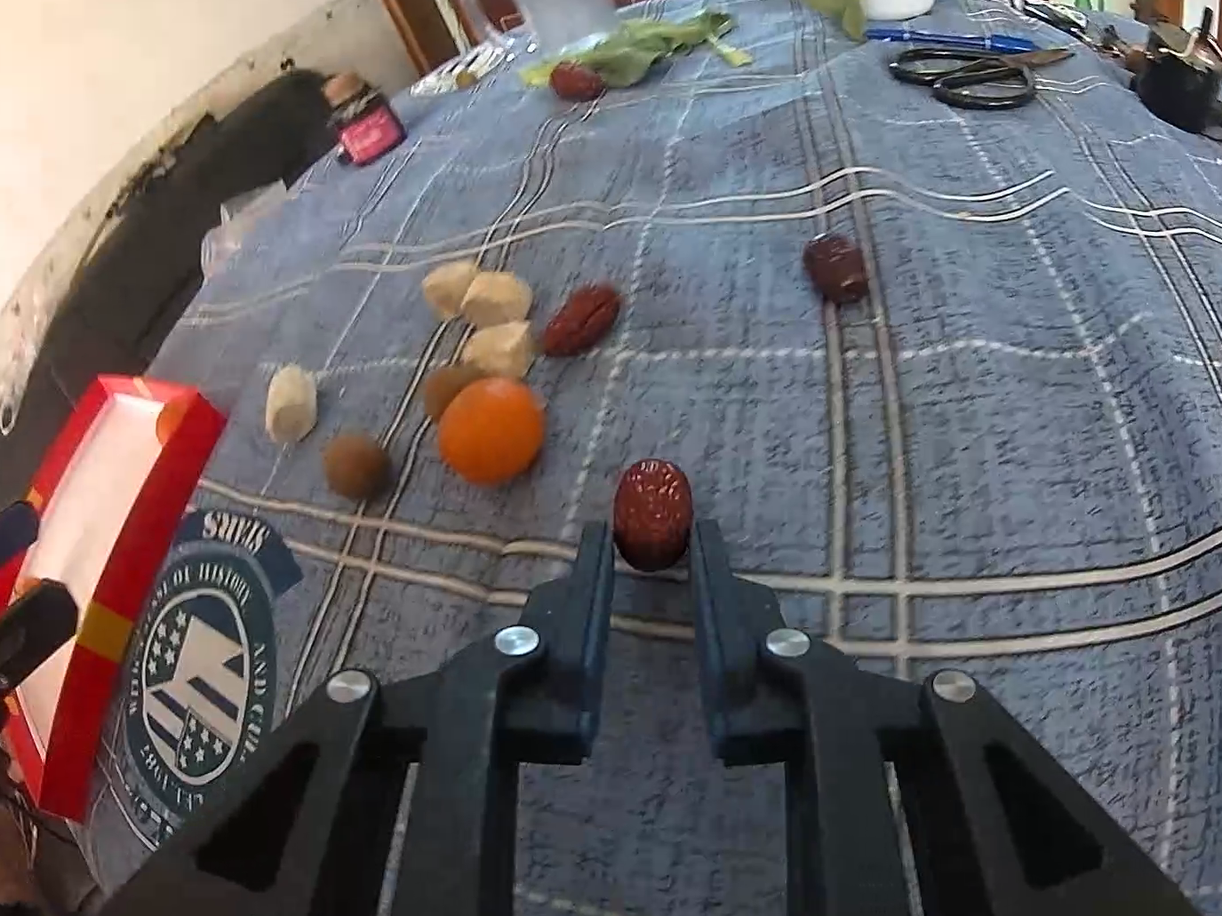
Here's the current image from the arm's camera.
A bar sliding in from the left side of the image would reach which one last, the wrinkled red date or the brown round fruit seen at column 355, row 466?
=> the wrinkled red date
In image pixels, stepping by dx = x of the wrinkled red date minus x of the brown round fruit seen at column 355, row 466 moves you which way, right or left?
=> right
